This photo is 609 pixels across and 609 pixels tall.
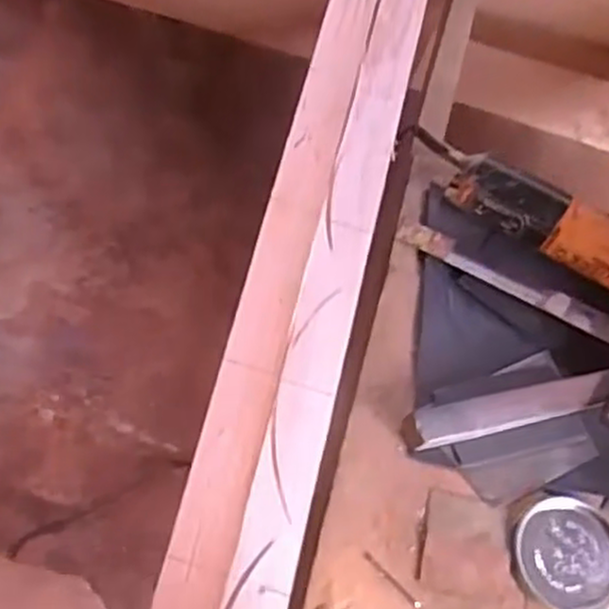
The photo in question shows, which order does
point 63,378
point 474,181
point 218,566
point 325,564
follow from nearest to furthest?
point 218,566
point 325,564
point 474,181
point 63,378

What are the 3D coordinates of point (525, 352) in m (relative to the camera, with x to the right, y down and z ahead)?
(0.199, 0.047, 0.721)

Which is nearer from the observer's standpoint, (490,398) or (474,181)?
(490,398)

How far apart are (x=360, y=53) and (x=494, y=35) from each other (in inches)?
46.10

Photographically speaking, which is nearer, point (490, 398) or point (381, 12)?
point (490, 398)

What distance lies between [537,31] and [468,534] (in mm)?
1482

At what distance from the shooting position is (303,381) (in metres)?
0.590

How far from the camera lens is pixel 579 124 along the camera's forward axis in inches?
76.18

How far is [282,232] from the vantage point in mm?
640

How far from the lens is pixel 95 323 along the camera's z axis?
150.6cm

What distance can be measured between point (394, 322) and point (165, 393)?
82.9 centimetres

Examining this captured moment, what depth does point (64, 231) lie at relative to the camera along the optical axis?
1596mm

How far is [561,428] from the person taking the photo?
26.63 inches

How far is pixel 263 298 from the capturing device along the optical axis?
1.989ft

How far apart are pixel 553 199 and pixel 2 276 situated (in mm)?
1145

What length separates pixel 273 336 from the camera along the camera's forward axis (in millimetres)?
597

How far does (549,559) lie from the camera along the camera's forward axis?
0.628 meters

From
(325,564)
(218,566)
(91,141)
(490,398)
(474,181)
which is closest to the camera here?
(218,566)

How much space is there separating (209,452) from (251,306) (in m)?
0.124

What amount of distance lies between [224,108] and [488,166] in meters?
1.214

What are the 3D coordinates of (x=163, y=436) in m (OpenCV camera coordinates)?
(-0.271, 0.255, 1.398)

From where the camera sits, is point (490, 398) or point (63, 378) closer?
point (490, 398)

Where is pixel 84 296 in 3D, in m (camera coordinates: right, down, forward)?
(-0.468, -0.013, 1.543)
